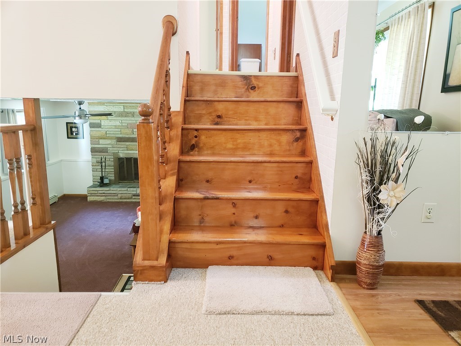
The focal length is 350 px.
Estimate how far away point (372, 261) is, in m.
1.833
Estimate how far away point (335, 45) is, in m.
1.925
